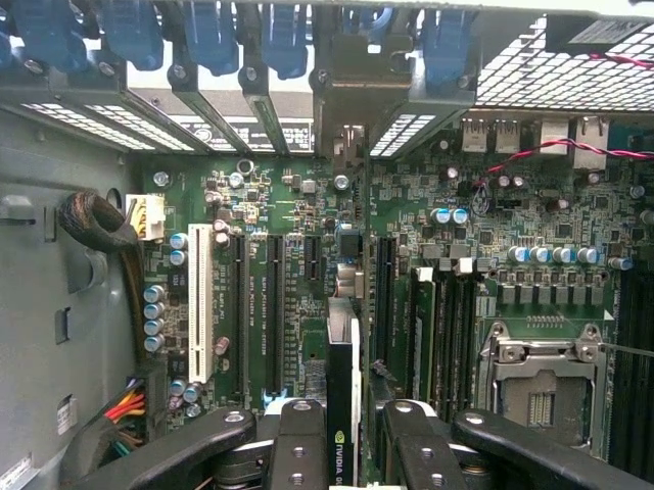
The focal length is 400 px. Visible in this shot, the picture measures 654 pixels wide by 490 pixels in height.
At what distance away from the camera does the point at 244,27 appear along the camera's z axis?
0.10m

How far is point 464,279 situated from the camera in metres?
0.22

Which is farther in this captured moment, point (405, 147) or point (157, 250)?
point (157, 250)

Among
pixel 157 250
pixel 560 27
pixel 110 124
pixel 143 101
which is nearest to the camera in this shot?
pixel 560 27

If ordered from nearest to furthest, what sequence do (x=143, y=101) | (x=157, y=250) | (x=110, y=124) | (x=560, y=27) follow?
(x=560, y=27), (x=143, y=101), (x=110, y=124), (x=157, y=250)

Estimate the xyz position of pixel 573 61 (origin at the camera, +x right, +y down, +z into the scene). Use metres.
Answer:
(0.083, -0.063, 0.134)

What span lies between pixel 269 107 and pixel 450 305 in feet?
0.50

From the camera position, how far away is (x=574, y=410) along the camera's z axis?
0.23 metres

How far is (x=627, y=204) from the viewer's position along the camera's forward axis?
230mm

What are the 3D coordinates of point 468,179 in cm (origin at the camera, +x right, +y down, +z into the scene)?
(7.9, -3.9, 22.3)

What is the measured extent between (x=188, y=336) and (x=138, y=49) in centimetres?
16.3

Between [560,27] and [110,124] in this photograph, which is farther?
[110,124]

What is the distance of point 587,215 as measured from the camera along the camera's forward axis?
0.23 metres

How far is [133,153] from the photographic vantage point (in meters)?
0.22

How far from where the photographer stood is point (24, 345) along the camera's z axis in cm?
14.5

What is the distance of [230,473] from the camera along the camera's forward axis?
0.09 m

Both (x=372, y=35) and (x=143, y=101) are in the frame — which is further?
(x=143, y=101)

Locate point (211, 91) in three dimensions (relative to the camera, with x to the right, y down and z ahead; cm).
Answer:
(-3.4, -4.7, 11.8)

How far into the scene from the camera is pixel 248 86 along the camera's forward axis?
0.12 m

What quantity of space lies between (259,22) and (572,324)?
0.759ft

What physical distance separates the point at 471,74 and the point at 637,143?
0.564 ft

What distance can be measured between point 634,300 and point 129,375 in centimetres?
29.3

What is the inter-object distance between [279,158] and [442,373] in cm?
15.3
